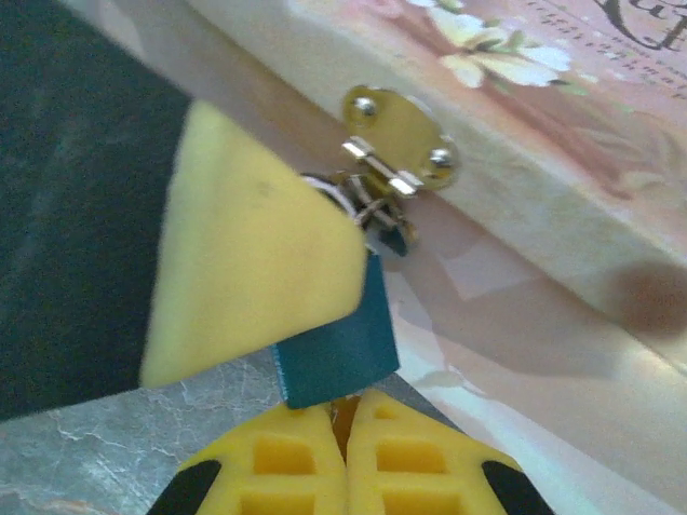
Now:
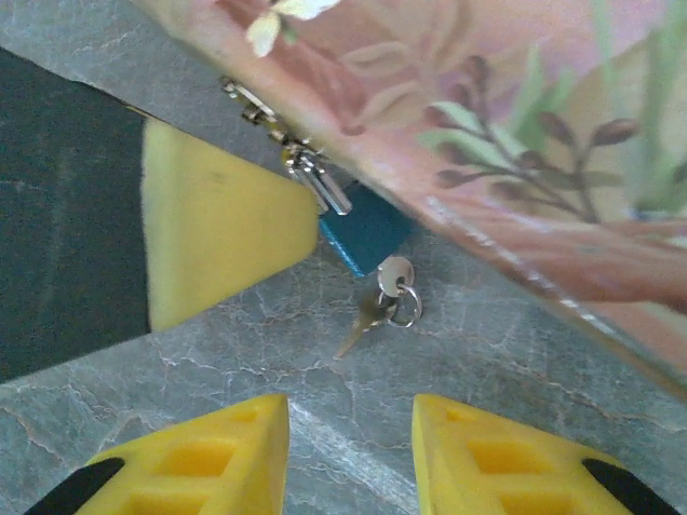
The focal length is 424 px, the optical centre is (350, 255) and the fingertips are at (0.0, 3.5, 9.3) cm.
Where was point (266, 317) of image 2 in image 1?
[186, 405]
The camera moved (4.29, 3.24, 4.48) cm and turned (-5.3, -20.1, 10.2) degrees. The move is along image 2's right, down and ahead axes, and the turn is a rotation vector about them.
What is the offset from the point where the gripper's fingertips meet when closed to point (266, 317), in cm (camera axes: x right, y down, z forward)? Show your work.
Match in image 1: (186, 405)
Lens distortion: small
Corrected for the turn = (186, 405) rotated by (5.3, 20.1, -10.2) degrees = (367, 366)
Shift in x = 367 - 266 = 101 px
Pixels from centre = 367 - 350 = 17 px
Depth = (focal length * move right - pixels from centre * move ahead) / shift = (424 * 4.29 - 17 * 4.48) / 101 = (1818.96 - 76.16) / 101 = 1742.8 / 101 = 17.3 cm
Right of the camera = (x - centre x) * depth / focal length = (266 - 350) * 17.3 / 424 = -3.4 cm
Down from the camera = (y - centre y) * depth / focal length = (317 - 255) * 17.3 / 424 = 2.5 cm
Offset = (right, down, depth) - fingertips = (-3.4, 2.5, 17.3) - (0.0, 3.5, 9.3) = (-3.4, -1.0, 8.0) cm
If I closed now, would that point be between the fingertips? no
